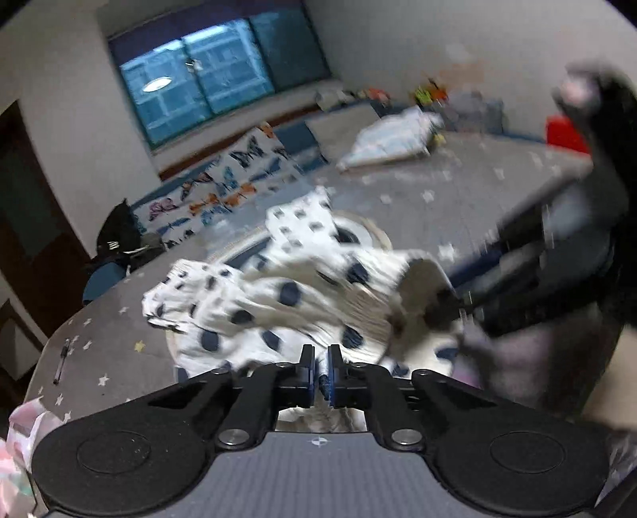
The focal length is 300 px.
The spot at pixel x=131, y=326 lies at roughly 0.4m from the camera.
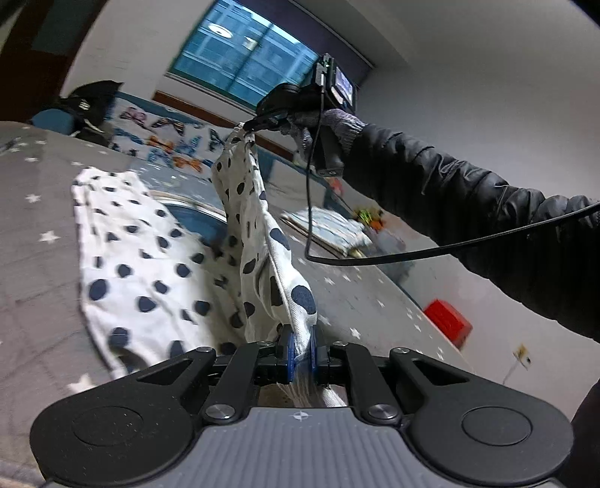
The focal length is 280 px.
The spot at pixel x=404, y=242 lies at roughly 2.2m from the camera.
